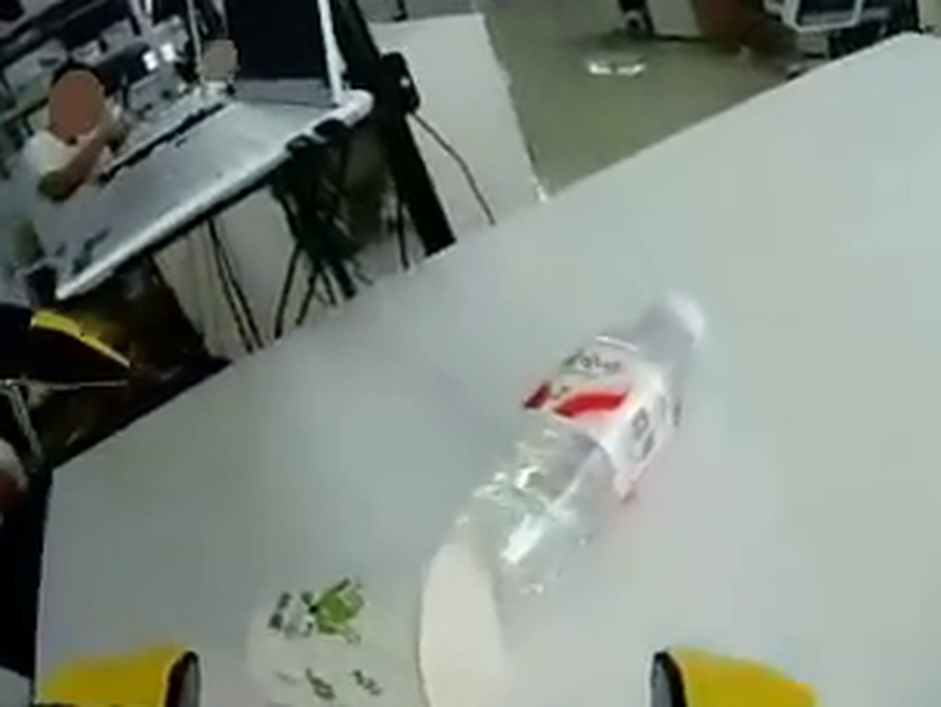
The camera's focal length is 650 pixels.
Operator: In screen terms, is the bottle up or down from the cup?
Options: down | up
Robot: up
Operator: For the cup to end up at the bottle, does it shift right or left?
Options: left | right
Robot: right
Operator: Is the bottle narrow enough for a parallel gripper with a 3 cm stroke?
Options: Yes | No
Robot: No
